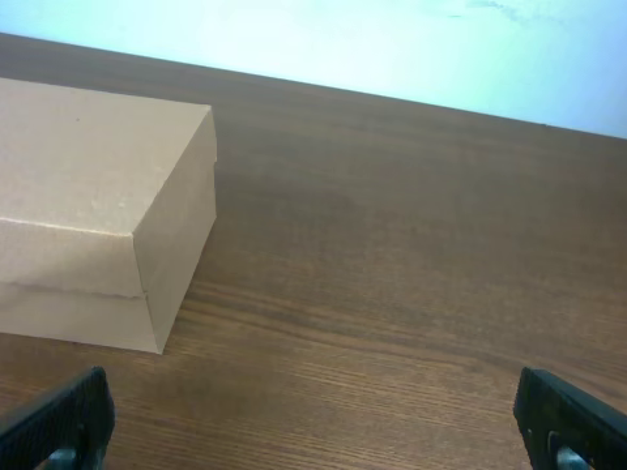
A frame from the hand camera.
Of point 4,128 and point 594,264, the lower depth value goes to point 4,128.
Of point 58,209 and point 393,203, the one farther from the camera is point 393,203.
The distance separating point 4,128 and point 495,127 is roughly 0.527 m.
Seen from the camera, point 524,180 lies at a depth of 0.458 m.
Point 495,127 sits 0.554 m from the camera.
